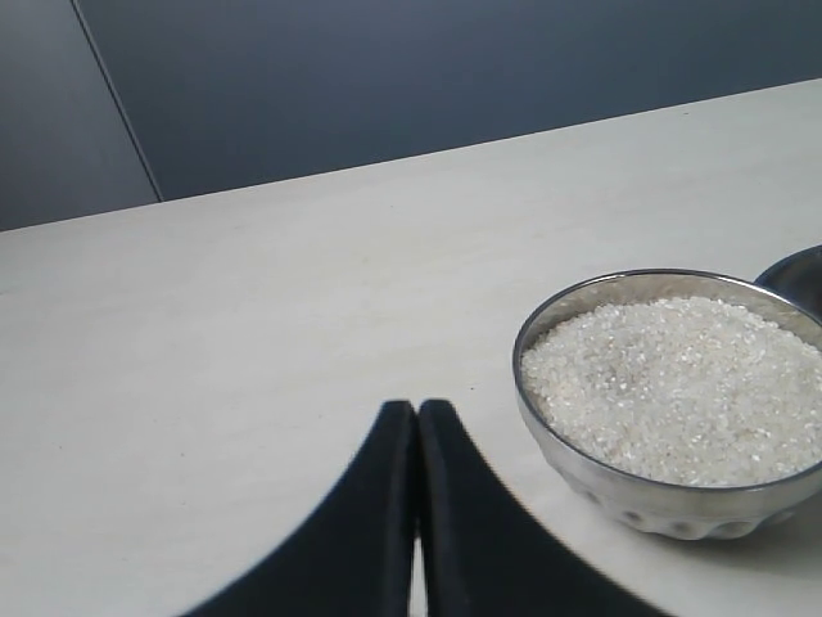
Prompt: Side of the bowl @ <618, 495> with respect to the end effector: left or right?
A) right B) left
Response: A

Prompt: From the hand camera, give the bowl @ <618, 495>'s vertical offset from the gripper centerline.
A) down: 0.088 metres B) up: 0.088 metres
Response: A

Prompt: How far does the TCP still need to travel forward to reach the level of the bowl @ <618, 495>?
A) 0.029 metres B) 0.052 metres C) 0.016 metres D) 0.095 metres
Response: D

